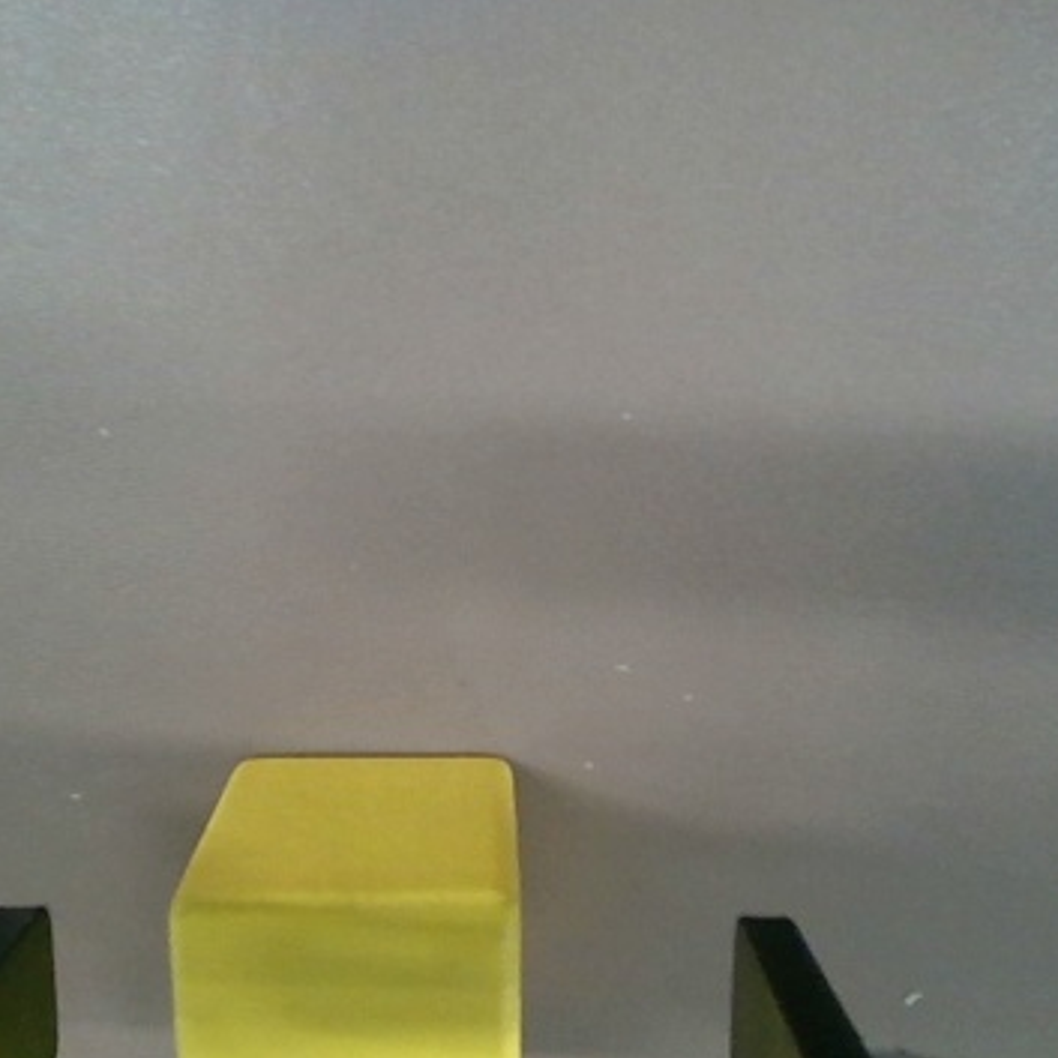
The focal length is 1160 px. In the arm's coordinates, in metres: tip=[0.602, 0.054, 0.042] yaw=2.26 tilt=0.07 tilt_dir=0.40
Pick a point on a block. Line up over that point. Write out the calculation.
Block: at (349, 969)
Spot straight below the gripper: (404, 943)
Offset right in the picture ≈ -0.007 m
Offset up in the picture ≈ -0.004 m
Picture right, in the arm's axes = (cos(yaw), sin(yaw)) = (cos(2.26), sin(2.26)) = (-0.636, 0.772)
Picture up, in the arm's axes = (-sin(yaw), cos(yaw)) = (-0.772, -0.636)
Move = offset right × picture right + offset up × picture up = -0.007 × (-0.636, 0.772) + (-0.004) × (-0.772, -0.636) = (0.008, -0.003) m
New position = tip + move = (0.602, 0.054) + (0.008, -0.003) = (0.610, 0.051) m
Length of the move = √(0.008² + (-0.003)²) = 0.009 m
Lined up before the move (within 0.02 m)? 0.009 < 0.02, so yes
